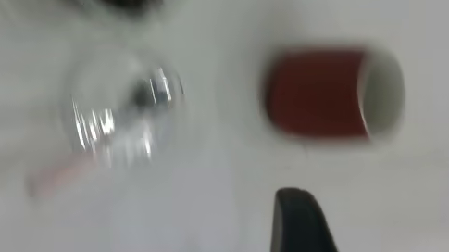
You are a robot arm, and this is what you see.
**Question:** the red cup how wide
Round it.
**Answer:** 7 cm

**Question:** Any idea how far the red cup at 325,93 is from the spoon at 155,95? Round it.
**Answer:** 14 cm

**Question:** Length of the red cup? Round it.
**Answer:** 11 cm

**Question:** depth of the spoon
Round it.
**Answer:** 40 cm

